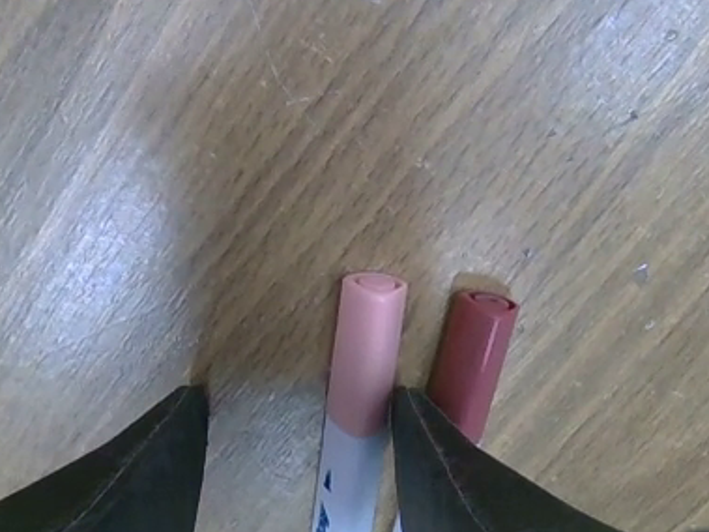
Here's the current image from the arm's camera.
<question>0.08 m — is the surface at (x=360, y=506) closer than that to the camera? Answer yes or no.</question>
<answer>No.</answer>
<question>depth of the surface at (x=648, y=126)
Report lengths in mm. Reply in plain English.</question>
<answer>The estimated depth of the surface at (x=648, y=126) from the camera is 138 mm.</answer>
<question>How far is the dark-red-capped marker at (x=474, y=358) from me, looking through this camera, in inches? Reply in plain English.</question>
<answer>From the viewpoint of this photo, the dark-red-capped marker at (x=474, y=358) is 5.6 in away.</answer>
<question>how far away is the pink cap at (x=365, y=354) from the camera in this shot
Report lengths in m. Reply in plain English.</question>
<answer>The pink cap at (x=365, y=354) has a depth from the camera of 0.141 m.</answer>
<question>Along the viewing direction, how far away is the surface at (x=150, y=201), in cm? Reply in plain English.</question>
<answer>The camera sees the surface at (x=150, y=201) at a depth of 13.6 cm.</answer>
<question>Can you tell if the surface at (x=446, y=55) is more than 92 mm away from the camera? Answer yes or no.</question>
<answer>Yes.</answer>
